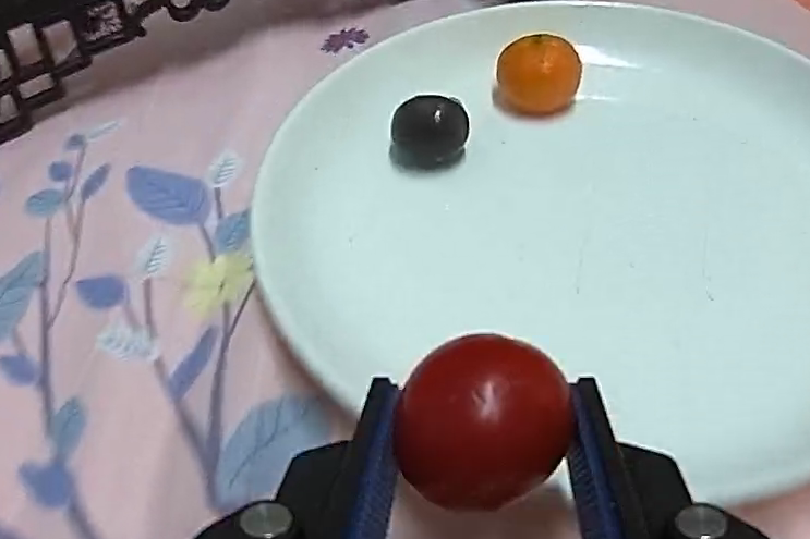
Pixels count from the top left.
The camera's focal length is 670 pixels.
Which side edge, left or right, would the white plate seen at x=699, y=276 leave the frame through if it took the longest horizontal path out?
Left

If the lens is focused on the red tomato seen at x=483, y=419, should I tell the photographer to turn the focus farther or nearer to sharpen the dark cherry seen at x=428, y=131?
Farther

